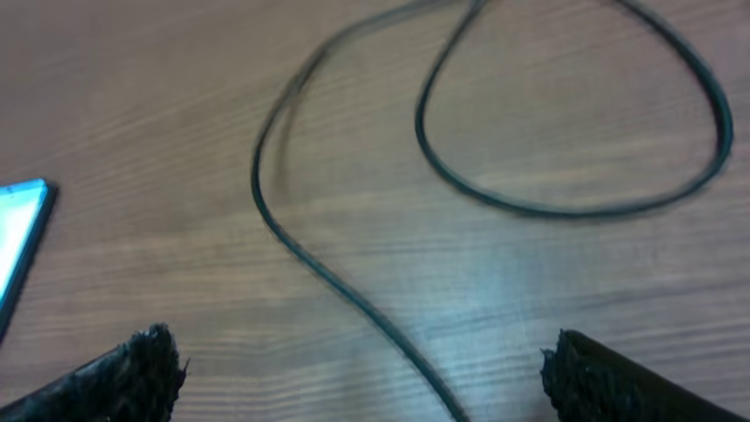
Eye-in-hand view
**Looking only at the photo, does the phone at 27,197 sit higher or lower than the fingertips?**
Higher.

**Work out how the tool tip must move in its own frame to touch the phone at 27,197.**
Left 25.4cm, down 3.6cm, forward 18.1cm.

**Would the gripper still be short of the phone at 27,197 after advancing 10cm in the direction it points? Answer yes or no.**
Yes.

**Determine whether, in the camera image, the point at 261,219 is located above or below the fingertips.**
Above.

